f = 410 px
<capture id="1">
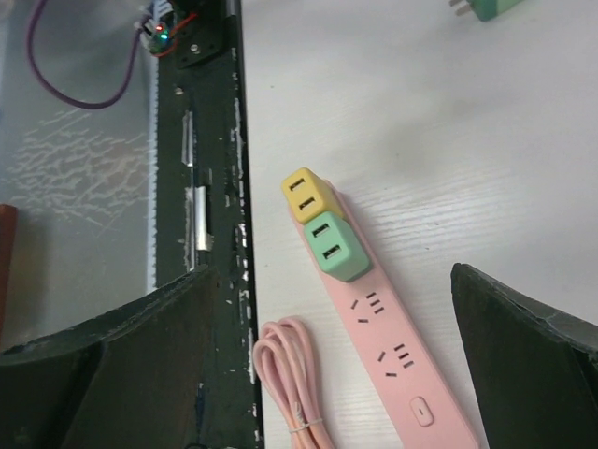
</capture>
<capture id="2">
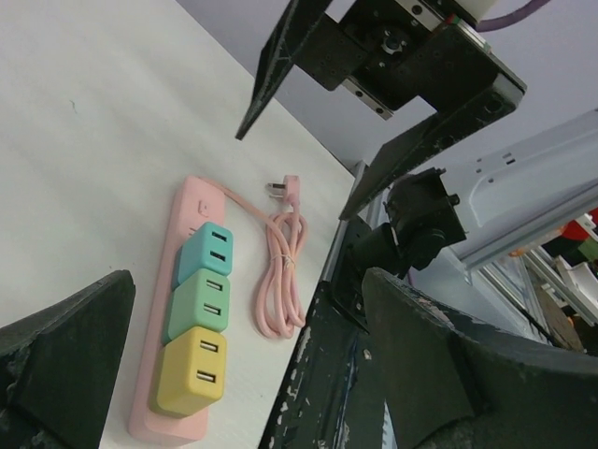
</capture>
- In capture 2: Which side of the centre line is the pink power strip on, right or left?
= left
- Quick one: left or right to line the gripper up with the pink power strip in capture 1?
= right
